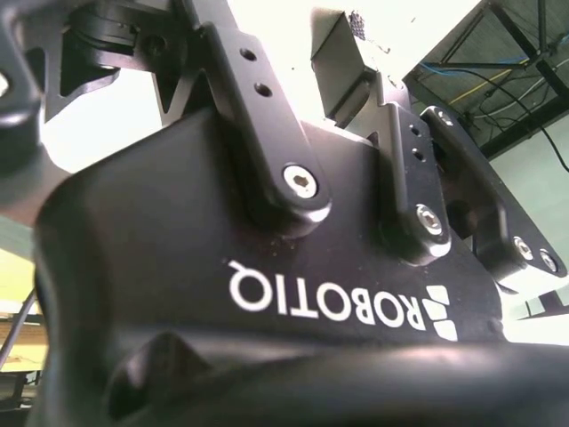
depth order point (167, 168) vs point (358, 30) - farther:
point (358, 30)
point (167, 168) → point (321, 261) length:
38 millimeters
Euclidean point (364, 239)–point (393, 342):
25 millimeters
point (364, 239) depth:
87 millimeters
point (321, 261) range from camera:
77 millimeters
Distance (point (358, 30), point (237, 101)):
101 millimeters
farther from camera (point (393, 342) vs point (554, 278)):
point (554, 278)
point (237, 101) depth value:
83 millimeters
